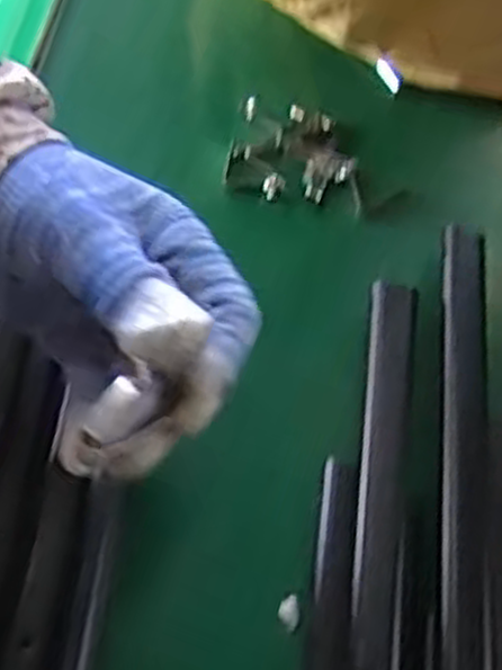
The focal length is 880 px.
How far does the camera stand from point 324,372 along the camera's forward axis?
497 millimetres

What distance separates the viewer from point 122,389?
11.05 inches

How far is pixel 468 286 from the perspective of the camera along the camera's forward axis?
0.509m

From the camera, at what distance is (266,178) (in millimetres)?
538

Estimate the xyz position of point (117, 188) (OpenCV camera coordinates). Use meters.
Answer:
(-0.046, -0.050, 0.296)

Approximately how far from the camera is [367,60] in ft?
1.880

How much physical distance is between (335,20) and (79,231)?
1.057 feet

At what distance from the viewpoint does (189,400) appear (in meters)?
0.273

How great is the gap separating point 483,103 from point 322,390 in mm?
229

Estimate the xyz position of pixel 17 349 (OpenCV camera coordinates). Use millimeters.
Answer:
(-118, 7, 441)

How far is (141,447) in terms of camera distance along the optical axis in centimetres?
26.6

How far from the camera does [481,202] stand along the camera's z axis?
0.539 metres

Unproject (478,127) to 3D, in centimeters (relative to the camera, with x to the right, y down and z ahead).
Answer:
(15.0, -13.9, 59.8)

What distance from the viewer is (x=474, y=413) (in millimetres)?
497
